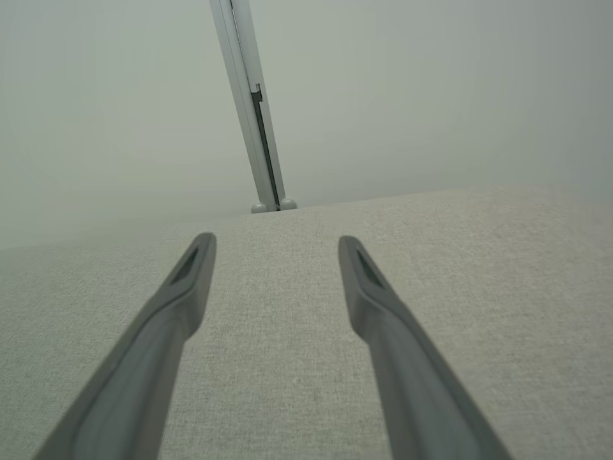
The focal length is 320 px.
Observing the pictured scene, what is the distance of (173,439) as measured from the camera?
187mm

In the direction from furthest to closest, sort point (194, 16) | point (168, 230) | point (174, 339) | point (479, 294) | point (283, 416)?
point (194, 16) > point (168, 230) > point (479, 294) > point (283, 416) > point (174, 339)

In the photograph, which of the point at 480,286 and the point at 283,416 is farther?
the point at 480,286

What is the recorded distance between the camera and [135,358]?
6.1cm

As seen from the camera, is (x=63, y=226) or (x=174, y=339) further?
(x=63, y=226)

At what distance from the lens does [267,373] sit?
0.721ft

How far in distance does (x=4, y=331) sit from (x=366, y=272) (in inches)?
15.56

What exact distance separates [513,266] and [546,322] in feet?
0.21

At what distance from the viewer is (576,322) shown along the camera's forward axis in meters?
0.24

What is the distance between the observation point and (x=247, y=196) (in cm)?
74.8

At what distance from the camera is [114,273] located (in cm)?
35.7

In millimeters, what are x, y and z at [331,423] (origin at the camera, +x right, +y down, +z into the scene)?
(15, 117, 190)

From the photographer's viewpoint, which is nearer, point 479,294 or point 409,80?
point 479,294

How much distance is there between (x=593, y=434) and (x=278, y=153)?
639 millimetres

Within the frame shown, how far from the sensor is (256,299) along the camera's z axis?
284 mm

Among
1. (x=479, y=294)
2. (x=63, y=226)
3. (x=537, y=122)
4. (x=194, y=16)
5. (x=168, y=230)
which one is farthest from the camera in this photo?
(x=63, y=226)

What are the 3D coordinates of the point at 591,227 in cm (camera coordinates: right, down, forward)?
(29.7, -0.3, 33.9)

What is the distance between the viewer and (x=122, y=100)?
2.095 feet

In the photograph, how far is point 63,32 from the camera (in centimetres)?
57.4

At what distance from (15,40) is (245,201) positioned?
594mm

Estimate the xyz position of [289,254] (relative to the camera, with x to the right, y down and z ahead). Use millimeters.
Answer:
(-19, 27, 343)

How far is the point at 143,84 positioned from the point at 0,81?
13.67 inches

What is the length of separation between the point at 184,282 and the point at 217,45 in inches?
25.45
